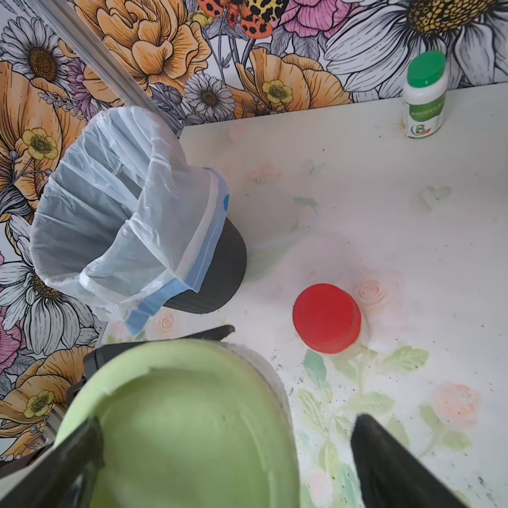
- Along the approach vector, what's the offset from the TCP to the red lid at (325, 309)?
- 7.7 inches
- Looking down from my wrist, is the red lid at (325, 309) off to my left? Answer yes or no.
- no
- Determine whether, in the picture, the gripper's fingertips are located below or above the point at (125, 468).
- above
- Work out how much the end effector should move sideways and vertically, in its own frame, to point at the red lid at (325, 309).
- right by 4.1 inches / down by 3.5 inches
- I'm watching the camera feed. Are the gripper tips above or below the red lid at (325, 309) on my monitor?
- below
